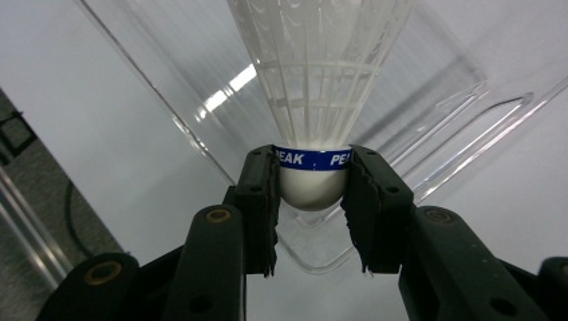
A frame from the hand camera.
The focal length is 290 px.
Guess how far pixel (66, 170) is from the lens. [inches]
It's about 7.9in away.
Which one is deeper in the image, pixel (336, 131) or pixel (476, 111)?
I think pixel (476, 111).
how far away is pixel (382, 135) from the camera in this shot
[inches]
It's roughly 7.3in from the lens.
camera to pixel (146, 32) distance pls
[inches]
It's about 7.7in away.
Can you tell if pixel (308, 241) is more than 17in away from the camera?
No
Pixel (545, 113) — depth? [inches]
That's 7.2in.
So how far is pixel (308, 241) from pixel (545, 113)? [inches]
approx 6.7in
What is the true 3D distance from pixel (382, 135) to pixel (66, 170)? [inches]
~8.5in
